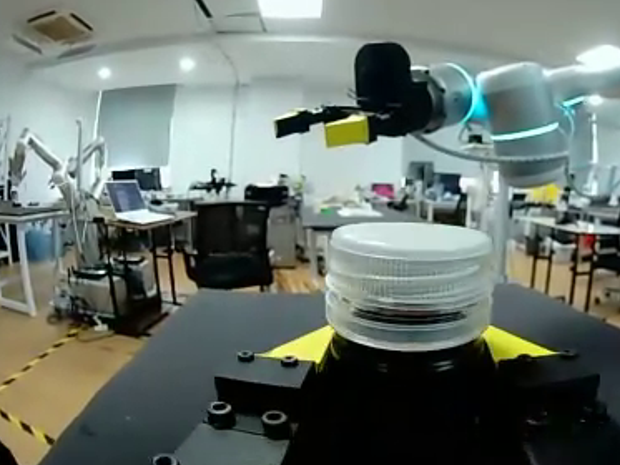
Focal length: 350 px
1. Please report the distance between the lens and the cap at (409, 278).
8 cm
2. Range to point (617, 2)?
151 cm
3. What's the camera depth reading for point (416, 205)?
451 cm
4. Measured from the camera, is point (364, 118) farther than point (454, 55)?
no
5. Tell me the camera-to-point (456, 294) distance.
8 cm
